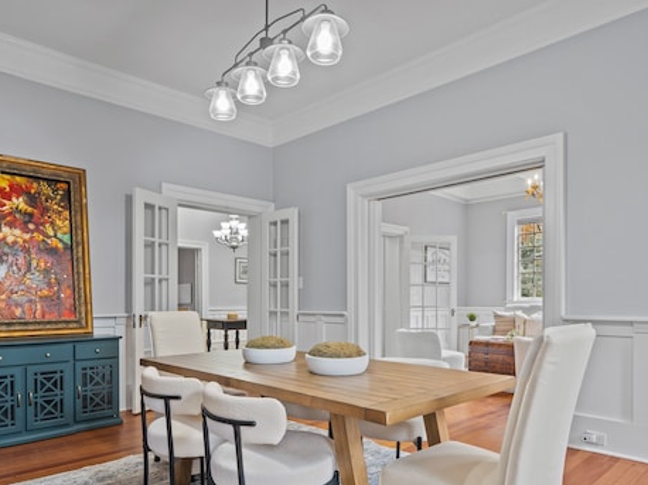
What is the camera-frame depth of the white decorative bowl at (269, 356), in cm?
247.9
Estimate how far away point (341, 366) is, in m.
2.105
